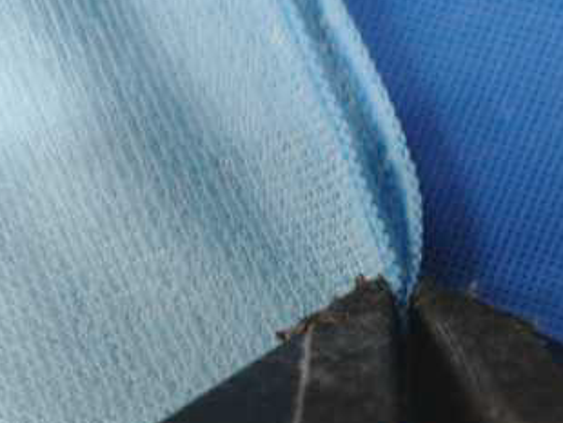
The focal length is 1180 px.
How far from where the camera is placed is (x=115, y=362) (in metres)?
0.165

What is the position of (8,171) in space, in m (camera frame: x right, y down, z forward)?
(-0.039, -0.006, 0.170)

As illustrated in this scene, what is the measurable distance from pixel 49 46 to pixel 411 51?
5.2 centimetres

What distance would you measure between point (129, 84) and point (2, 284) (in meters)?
0.034

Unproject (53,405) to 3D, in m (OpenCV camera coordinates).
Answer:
(-0.032, 0.027, 0.164)

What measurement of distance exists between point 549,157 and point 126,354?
0.214ft

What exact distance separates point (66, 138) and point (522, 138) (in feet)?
0.211

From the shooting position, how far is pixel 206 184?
0.169 metres

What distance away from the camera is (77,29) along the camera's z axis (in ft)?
0.565

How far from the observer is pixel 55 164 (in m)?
0.169

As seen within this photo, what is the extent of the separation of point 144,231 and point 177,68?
24mm

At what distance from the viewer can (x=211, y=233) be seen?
0.168 metres

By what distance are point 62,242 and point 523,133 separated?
6.7cm

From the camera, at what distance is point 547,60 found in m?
0.167

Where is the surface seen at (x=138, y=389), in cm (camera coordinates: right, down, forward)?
(-2.0, 2.5, 16.4)

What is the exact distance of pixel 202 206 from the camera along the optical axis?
0.552 ft

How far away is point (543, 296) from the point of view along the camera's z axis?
16.5 centimetres

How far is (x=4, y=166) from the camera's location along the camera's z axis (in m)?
0.170
